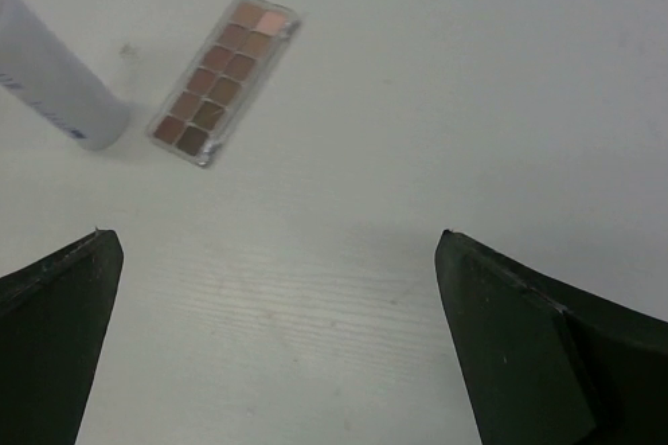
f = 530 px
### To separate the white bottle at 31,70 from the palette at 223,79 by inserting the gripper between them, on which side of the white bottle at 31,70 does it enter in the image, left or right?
right

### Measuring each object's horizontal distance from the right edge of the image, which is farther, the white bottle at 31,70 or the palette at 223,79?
the white bottle

